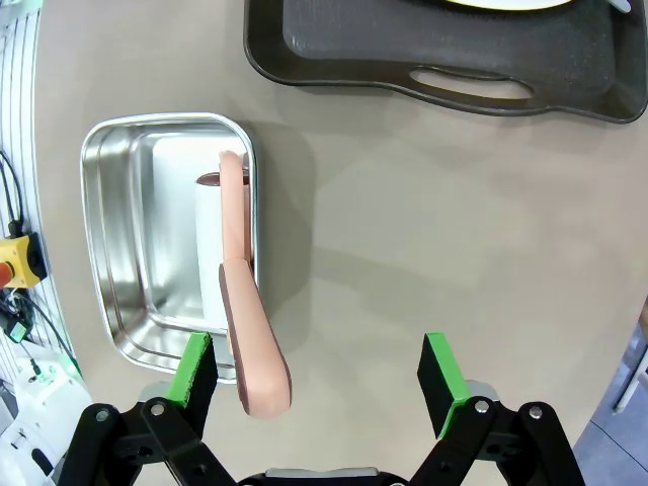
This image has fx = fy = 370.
Is the point at <86, 390> out past 300 mm from the camera? Yes or no?
Answer:
yes
Given the point at <552, 365> and the point at <412, 64>, return the one closer to the camera.
Answer:
the point at <412, 64>
From where this photo was taken, how far away is the point at <459, 271> in millimetres?
Answer:
269 mm
Say the depth of the point at <323, 82>. In millimetres, please.
Answer:
206 mm
How far does the point at <552, 365> sit from the point at <637, 161> in millimetres?
Answer:
201 mm
What depth would a depth sensor at the camera report for the point at <108, 77> in millimetres?
Answer:
240 mm
Distance of the point at <637, 161> from the lens in millimetres?
Answer:
222 mm
